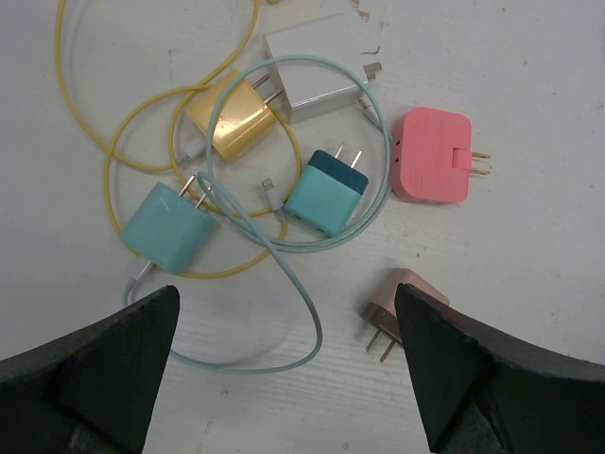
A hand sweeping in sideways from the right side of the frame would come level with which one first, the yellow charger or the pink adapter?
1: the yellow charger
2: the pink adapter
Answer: 2
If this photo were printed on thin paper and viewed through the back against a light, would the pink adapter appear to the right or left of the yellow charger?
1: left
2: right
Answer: 1
